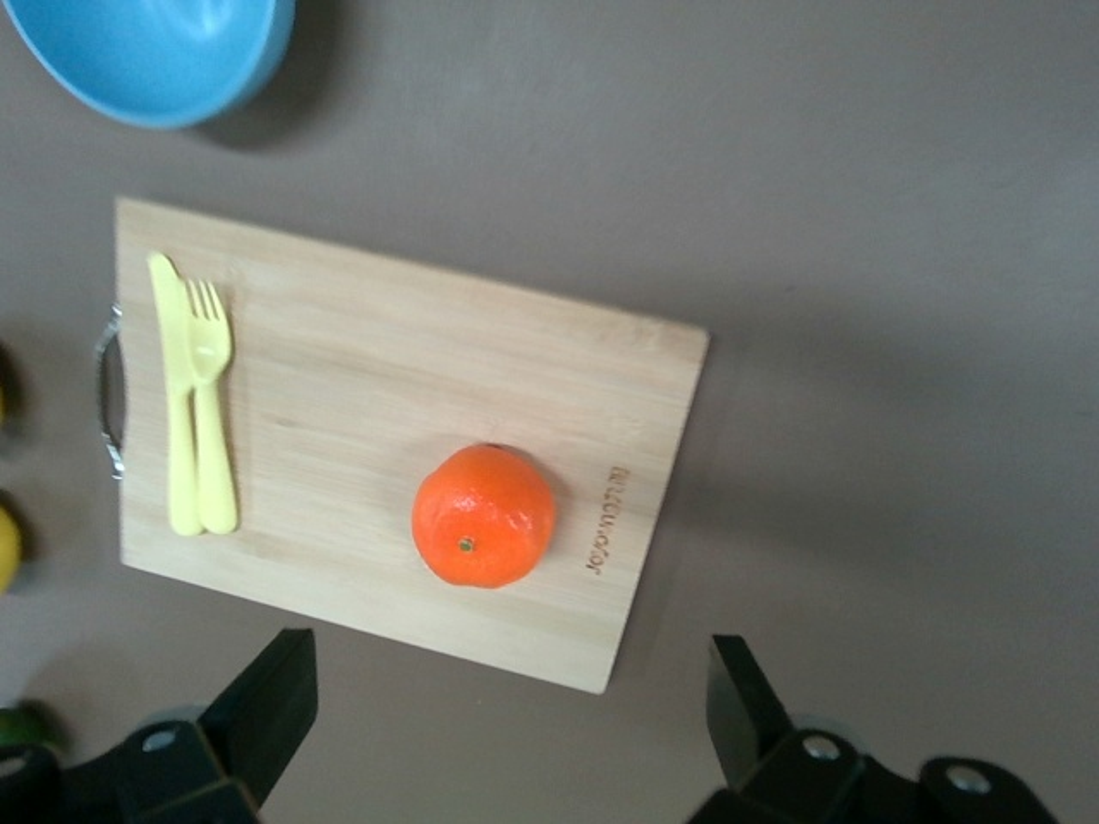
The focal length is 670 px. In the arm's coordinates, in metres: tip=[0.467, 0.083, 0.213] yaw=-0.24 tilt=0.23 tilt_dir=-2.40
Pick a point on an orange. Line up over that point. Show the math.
Orange: pixel (483, 510)
Where the gripper would land: (585, 424)
Error right in the picture ≈ -0.047 m
Error up in the picture ≈ -0.031 m
Picture right, in the arm's axes = (cos(yaw), sin(yaw)) = (cos(-0.24), sin(-0.24)) = (0.971, -0.238)
Picture up, in the arm's axes = (-sin(yaw), cos(yaw)) = (0.238, 0.971)
Move = error right * picture right + error up * picture up = -0.047 * (0.971, -0.238) + (-0.031) * (0.238, 0.971) = (-0.053, -0.019) m
Goal = tip + move = (0.467, 0.083) + (-0.053, -0.019) = (0.414, 0.064) m
Length of the move = sqrt((-0.053)^2 + (-0.019)^2) = 0.056 m
Lined up before the move (within 0.02 m)? 0.056 >= 0.02, so no
